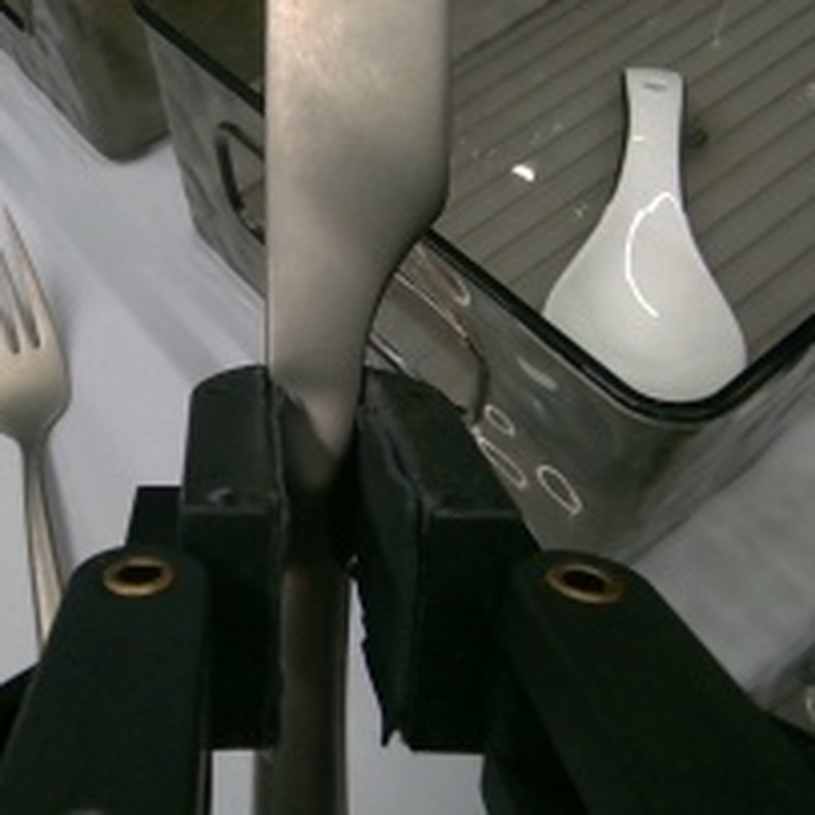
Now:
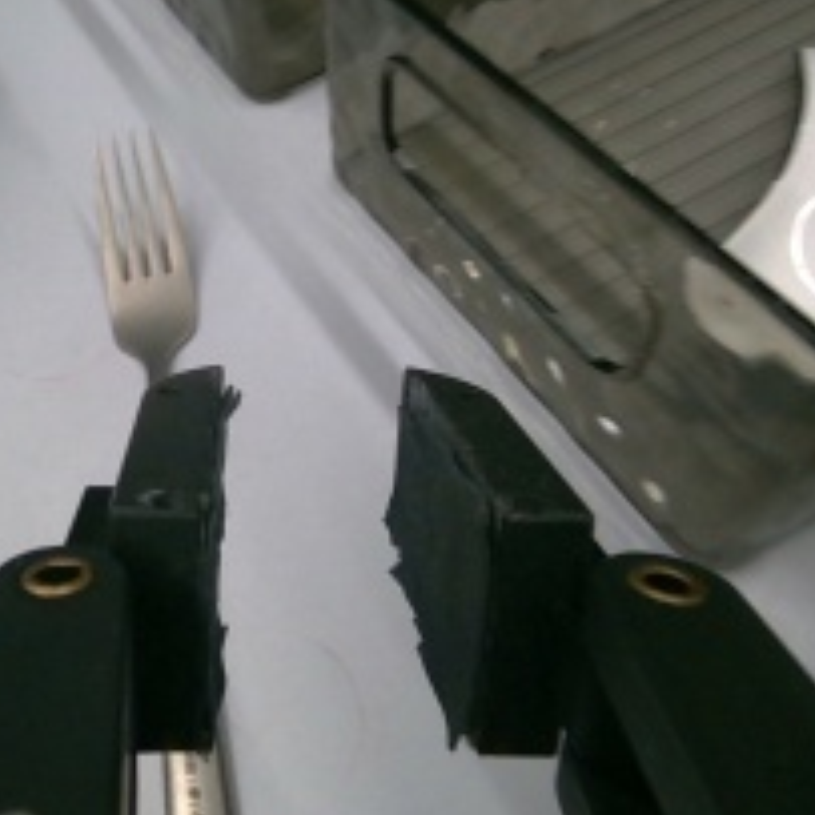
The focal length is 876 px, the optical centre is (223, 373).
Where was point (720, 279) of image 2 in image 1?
[523, 335]
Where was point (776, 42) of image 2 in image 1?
[605, 63]
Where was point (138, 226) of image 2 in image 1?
[3, 304]
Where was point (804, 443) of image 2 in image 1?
[623, 480]
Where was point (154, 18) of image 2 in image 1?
[13, 81]
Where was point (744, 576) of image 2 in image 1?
hidden
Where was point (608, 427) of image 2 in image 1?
hidden
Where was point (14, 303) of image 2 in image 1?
out of view
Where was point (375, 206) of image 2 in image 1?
[236, 259]
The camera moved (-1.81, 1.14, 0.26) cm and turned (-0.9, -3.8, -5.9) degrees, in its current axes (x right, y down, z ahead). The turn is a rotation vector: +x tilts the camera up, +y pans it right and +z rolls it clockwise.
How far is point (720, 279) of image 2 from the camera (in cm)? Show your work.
Match in image 1: (523, 335)
Lens distortion: small
Corrected for the turn = (523, 335) rotated by (0.9, 3.8, 5.9) degrees = (593, 355)
Shift in x = 593 − 720 = -127 px
Pixels from centre = 593 − 223 = 370 px
Depth = (focal length × move right − pixels from centre × move ahead) / shift = (876 × (-1.81) − 370 × 0.26) / (-127) = (-1585.56 − 96.2) / (-127) = -1681.76 / (-127) = 13.2 cm
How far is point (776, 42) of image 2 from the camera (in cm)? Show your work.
Match in image 1: (605, 63)
Lens distortion: small
Corrected for the turn = (605, 63) rotated by (0.9, 3.8, 5.9) degrees = (711, 82)
Shift in x = 711 − 776 = -65 px
Pixels from centre = 711 − 223 = 488 px
Depth = (focal length × move right − pixels from centre × move ahead) / shift = (876 × (-1.81) − 488 × 0.26) / (-65) = (-1585.56 − 126.88) / (-65) = -1712.44 / (-65) = 26.3 cm
